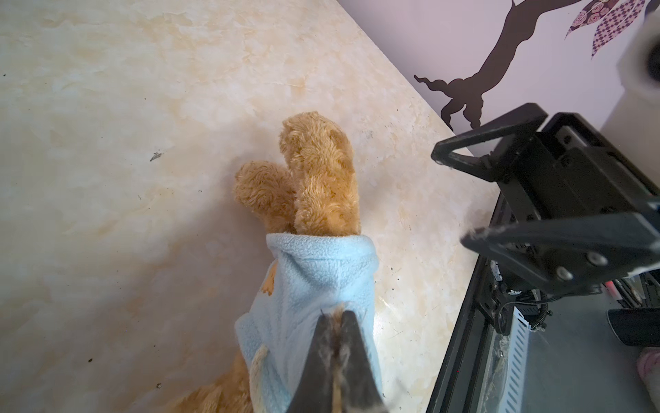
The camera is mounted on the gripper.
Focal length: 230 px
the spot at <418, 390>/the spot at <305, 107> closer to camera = The spot at <418, 390>.
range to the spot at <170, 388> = 188 mm.
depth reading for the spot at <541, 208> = 178 mm.
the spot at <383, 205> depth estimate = 377 mm.
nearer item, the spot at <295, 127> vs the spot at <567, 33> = The spot at <295, 127>.
